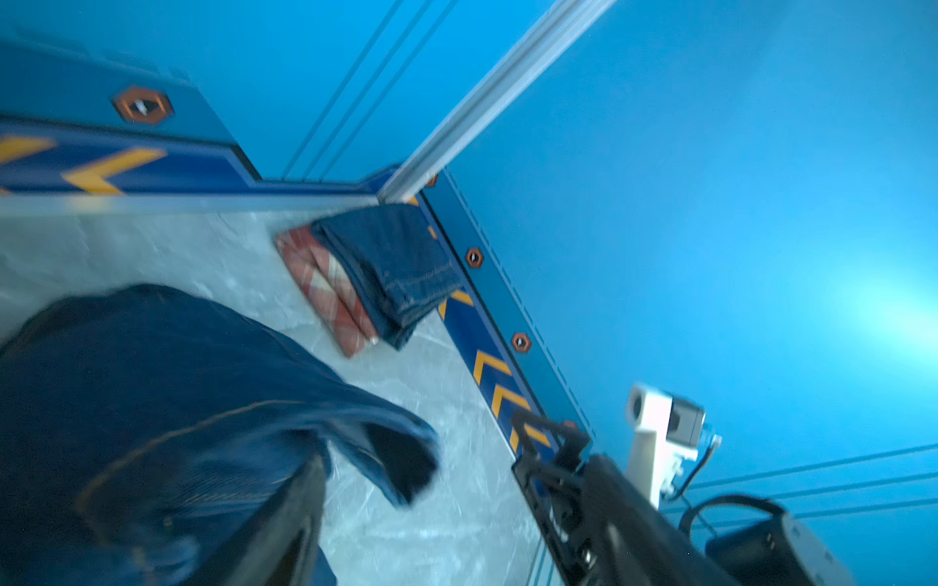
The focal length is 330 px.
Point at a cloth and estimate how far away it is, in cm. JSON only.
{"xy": [402, 271], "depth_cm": 53.3}
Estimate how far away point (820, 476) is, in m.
0.513
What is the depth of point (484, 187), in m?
0.669
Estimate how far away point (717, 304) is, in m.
0.530
